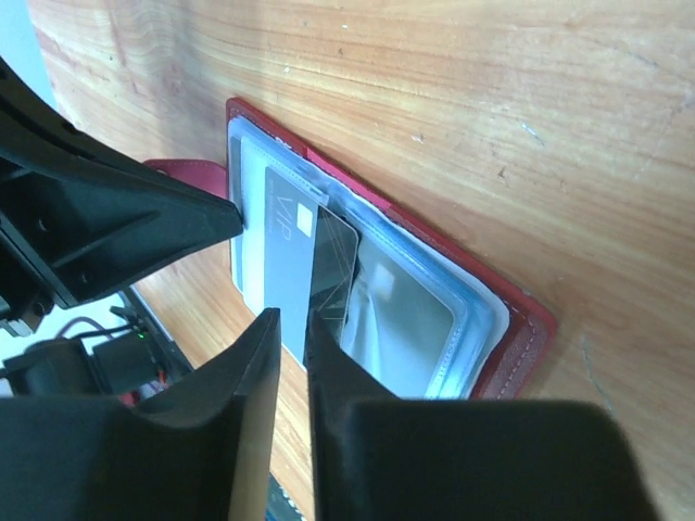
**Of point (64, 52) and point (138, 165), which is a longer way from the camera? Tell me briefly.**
Point (64, 52) is deeper.

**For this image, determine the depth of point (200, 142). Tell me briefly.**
Close to 0.247 m.

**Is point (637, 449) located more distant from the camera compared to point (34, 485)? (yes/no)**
yes

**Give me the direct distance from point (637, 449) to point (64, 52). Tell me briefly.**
Straight line: 0.526 m.

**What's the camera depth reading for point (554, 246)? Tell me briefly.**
0.111 m.

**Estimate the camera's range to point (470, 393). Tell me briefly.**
Its depth is about 0.139 m.

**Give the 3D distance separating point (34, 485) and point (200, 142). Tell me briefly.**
They're about 0.240 m apart.

